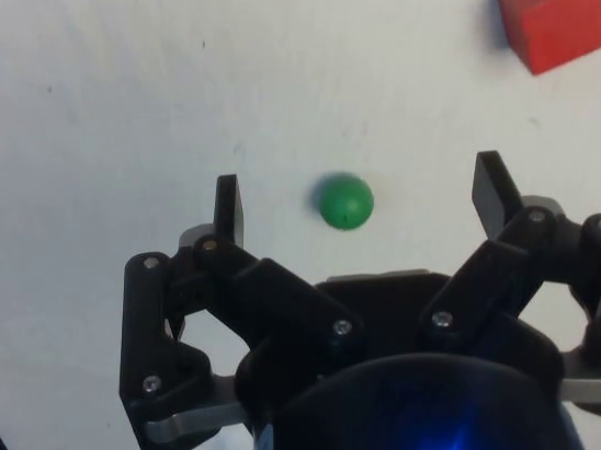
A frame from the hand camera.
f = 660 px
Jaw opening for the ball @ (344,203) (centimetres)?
About 4 cm
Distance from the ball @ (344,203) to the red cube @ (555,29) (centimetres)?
About 18 cm
